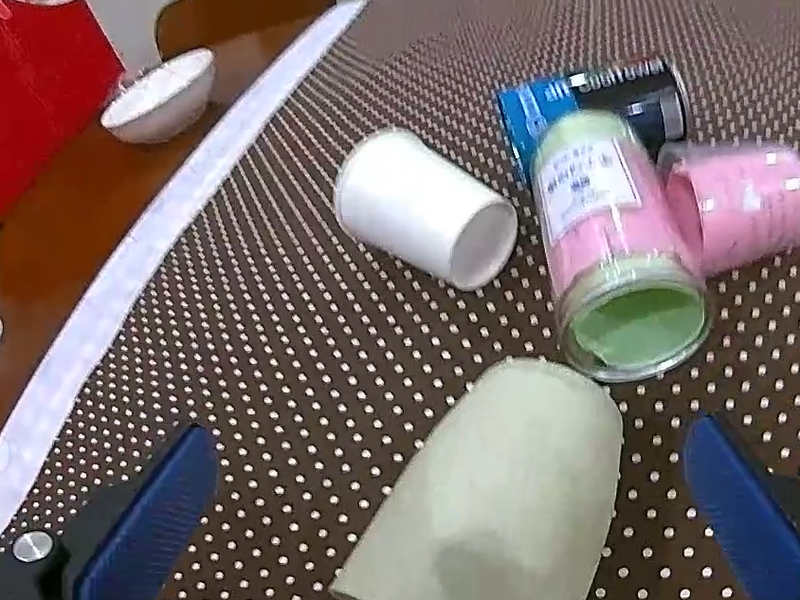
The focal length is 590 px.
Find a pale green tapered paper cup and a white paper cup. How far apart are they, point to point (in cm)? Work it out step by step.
Pale green tapered paper cup: pixel (495, 527), depth ~ 15.5 cm
White paper cup: pixel (422, 217), depth ~ 30.2 cm
Offset in the image plane ~ 10.2 cm
Depth offset = 30.2 - 15.5 = 14.7 cm
Straight-line distance = sqrt(offset in the image plane**2 + depth offset**2) = sqrt(10.2**2 + 14.7**2) = 17.9 cm
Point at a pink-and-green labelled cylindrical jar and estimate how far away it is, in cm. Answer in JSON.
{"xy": [613, 250], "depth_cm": 23.0}
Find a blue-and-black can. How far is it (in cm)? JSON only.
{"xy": [590, 95], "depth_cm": 32.5}
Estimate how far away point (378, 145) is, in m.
0.330
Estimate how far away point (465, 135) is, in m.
0.444
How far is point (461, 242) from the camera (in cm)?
29.6
